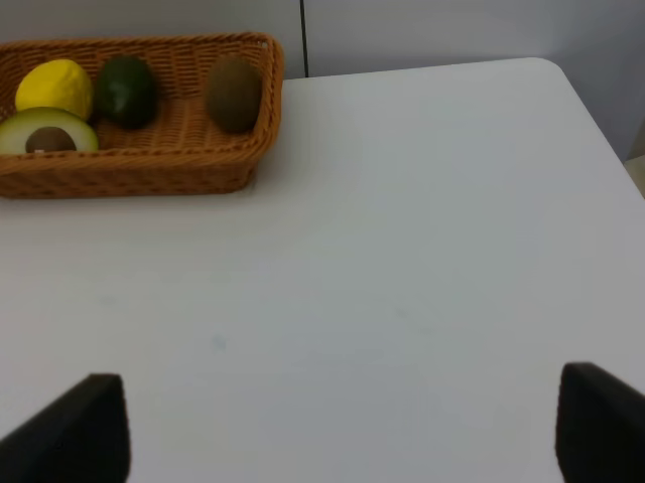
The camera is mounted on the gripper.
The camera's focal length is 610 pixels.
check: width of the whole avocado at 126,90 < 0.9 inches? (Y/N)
N
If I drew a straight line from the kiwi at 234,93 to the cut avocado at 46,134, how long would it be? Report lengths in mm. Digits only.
164
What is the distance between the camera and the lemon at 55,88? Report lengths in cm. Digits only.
55.7
